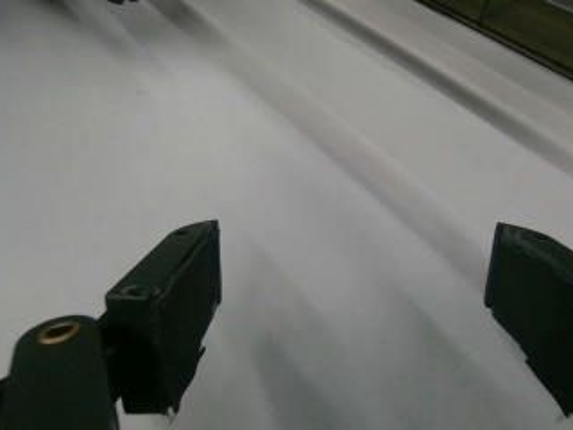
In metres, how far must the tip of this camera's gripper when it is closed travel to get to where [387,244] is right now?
0.03

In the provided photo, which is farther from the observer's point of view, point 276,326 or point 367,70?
point 367,70

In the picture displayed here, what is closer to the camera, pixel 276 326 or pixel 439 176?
pixel 276 326

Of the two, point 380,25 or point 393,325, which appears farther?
point 380,25

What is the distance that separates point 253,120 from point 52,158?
0.275 ft

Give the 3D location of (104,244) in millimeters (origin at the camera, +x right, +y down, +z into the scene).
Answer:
(-64, 10, 142)

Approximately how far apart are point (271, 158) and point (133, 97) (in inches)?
3.03

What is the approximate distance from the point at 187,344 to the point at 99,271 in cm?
7.9

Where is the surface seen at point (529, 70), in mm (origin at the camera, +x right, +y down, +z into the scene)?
(120, -71, 182)

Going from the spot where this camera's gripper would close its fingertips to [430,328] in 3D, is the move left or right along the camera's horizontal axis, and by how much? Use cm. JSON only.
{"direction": "right", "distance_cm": 2.7}

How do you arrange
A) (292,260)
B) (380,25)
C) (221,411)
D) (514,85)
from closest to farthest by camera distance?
1. (221,411)
2. (292,260)
3. (514,85)
4. (380,25)

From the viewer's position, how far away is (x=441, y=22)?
0.21m

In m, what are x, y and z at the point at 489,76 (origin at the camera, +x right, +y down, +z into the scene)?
(0.099, -0.068, 0.181)

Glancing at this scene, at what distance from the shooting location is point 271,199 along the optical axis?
0.485 ft

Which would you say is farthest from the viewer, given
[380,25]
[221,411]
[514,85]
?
[380,25]

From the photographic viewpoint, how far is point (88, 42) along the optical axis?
8.42 inches

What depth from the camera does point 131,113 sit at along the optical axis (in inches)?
7.07

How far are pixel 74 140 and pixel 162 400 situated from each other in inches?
5.63

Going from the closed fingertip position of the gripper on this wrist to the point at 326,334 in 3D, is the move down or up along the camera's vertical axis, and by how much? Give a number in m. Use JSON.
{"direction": "down", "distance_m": 0.030}

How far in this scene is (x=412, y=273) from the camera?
0.13 meters

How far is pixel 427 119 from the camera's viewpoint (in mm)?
167

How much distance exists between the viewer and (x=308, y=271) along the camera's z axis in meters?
0.13

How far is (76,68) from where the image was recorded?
201 millimetres

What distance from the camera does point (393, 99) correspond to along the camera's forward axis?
0.576 ft

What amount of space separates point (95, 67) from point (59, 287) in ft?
0.40

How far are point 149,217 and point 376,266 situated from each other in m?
0.08

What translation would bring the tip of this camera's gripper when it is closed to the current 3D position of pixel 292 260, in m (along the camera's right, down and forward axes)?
(-0.015, 0.009, 0.022)
